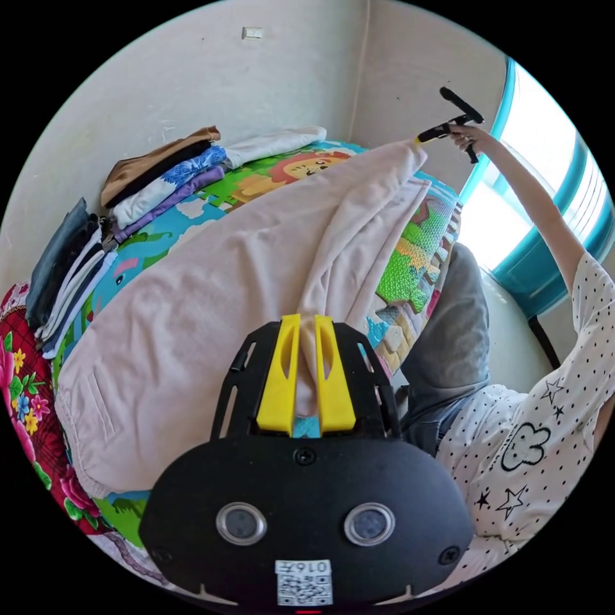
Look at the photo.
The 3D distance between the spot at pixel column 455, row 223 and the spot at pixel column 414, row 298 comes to 38 centimetres.
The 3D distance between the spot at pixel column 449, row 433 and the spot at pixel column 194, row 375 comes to 52 centimetres.
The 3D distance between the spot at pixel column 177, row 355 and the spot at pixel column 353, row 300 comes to 26 centimetres.
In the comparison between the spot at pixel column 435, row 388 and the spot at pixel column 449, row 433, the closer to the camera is the spot at pixel column 449, row 433.
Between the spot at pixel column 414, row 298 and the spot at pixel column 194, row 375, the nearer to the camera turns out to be the spot at pixel column 194, row 375.
